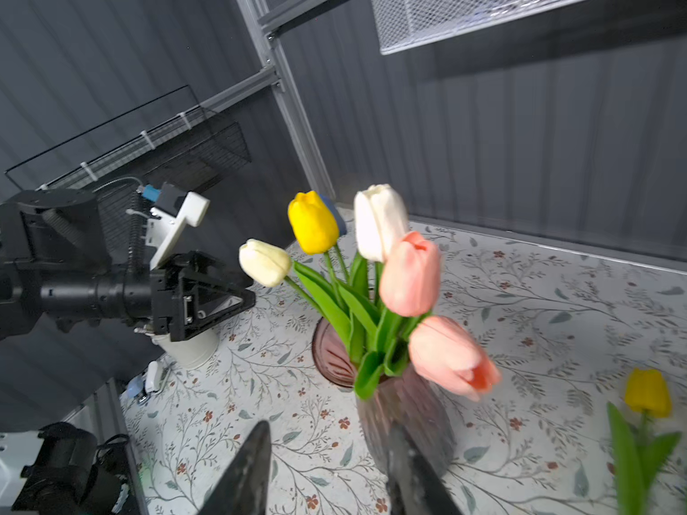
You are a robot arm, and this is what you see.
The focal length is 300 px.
Would pulling the white tulip near (379, 205) toward the yellow flower near (648, 398) mean dragging it to the left in the image?
No.
Which way would a fan aimed from the orange-tinged tulip near (412, 270) at the yellow flower near (648, 398) push the air, left or right as seen by the camera?
Right.
If objects were handed over in order from the top of the image to the bottom, which of the yellow flower near (648, 398) or the orange-tinged tulip near (412, 270) would be handed over last?
The yellow flower.
Suppose you list the objects from nearest to farthest relative to the camera. Is the white tulip near (379, 205) listed earlier than the yellow flower near (648, 398)?
Yes.
Of the statements the orange-tinged tulip near (412, 270) is nearer or the yellow flower near (648, 398) is nearer, regarding closeness to the lens, which one is an error?
The yellow flower is nearer.
